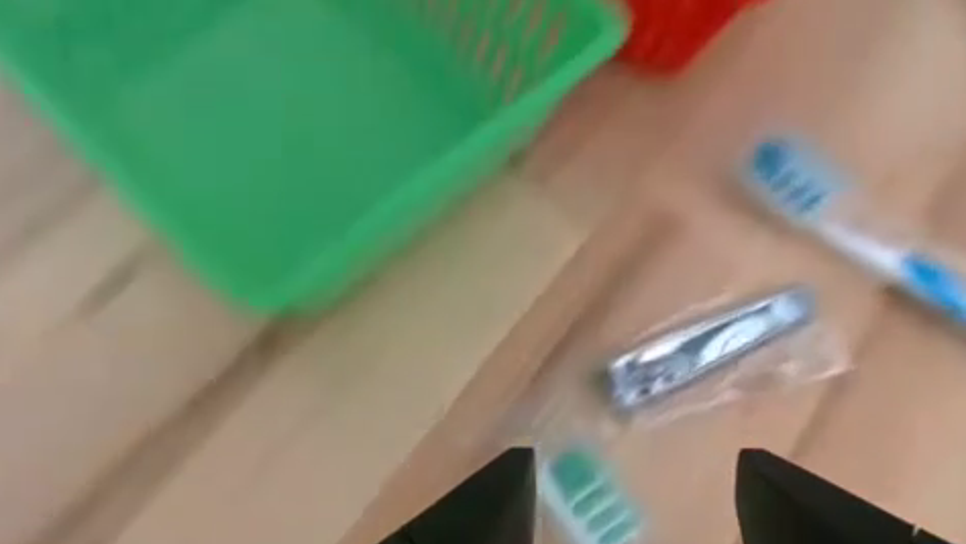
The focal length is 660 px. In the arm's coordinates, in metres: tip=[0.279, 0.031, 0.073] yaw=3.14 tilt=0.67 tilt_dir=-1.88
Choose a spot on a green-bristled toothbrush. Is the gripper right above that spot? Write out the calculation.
Green-bristled toothbrush: at (592, 502)
Where the gripper would land: (548, 516)
Error right in the image: about 0.013 m
Error up in the image: about 0.004 m
Image right, in the arm's axes = (cos(yaw), sin(yaw)) = (cos(3.14), sin(3.14)) = (-1.000, 0.002)
Image up, in the arm's axes = (-sin(yaw), cos(yaw)) = (-0.002, -1.000)
Move = error right * image right + error up * image up = 0.013 * (-1.000, 0.002) + 0.004 * (-0.002, -1.000) = (-0.013, -0.004) m
New position = tip + move = (0.279, 0.031) + (-0.013, -0.004) = (0.266, 0.027) m
Distance to move = sqrt((-0.013)^2 + (-0.004)^2) = 0.014 m
Lined up (within 0.02 m)? 0.014 < 0.02, so yes
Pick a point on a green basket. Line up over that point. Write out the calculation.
Green basket: at (310, 137)
Where the gripper would land: (548, 516)
Error right in the image: about -0.073 m
Error up in the image: about 0.105 m
Image right, in the arm's axes = (cos(yaw), sin(yaw)) = (cos(3.14), sin(3.14)) = (-1.000, 0.002)
Image up, in the arm's axes = (-sin(yaw), cos(yaw)) = (-0.002, -1.000)
Move = error right * image right + error up * image up = -0.073 * (-1.000, 0.002) + 0.105 * (-0.002, -1.000) = (0.073, -0.105) m
New position = tip + move = (0.279, 0.031) + (0.073, -0.105) = (0.352, -0.074) m
Distance to move = sqrt(0.073^2 + (-0.105)^2) = 0.128 m
Lined up before moving (within 0.02 m)? 0.128 >= 0.02, so no
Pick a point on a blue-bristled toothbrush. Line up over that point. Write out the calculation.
Blue-bristled toothbrush: at (924, 272)
Where the gripper would land: (548, 516)
Error right in the image: about 0.128 m
Error up in the image: about 0.082 m
Image right, in the arm's axes = (cos(yaw), sin(yaw)) = (cos(3.14), sin(3.14)) = (-1.000, 0.002)
Image up, in the arm's axes = (-sin(yaw), cos(yaw)) = (-0.002, -1.000)
Move = error right * image right + error up * image up = 0.128 * (-1.000, 0.002) + 0.082 * (-0.002, -1.000) = (-0.128, -0.082) m
New position = tip + move = (0.279, 0.031) + (-0.128, -0.082) = (0.151, -0.051) m
Distance to move = sqrt((-0.128)^2 + (-0.082)^2) = 0.152 m
Lined up before moving (within 0.02 m)? 0.152 >= 0.02, so no
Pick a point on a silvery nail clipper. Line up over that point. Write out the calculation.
Silvery nail clipper: at (708, 347)
Where the gripper would land: (548, 516)
Error right in the image: about 0.049 m
Error up in the image: about 0.051 m
Image right, in the arm's axes = (cos(yaw), sin(yaw)) = (cos(3.14), sin(3.14)) = (-1.000, 0.002)
Image up, in the arm's axes = (-sin(yaw), cos(yaw)) = (-0.002, -1.000)
Move = error right * image right + error up * image up = 0.049 * (-1.000, 0.002) + 0.051 * (-0.002, -1.000) = (-0.049, -0.051) m
New position = tip + move = (0.279, 0.031) + (-0.049, -0.051) = (0.230, -0.020) m
Distance to move = sqrt((-0.049)^2 + (-0.051)^2) = 0.071 m
Lined up before moving (within 0.02 m)? 0.071 >= 0.02, so no
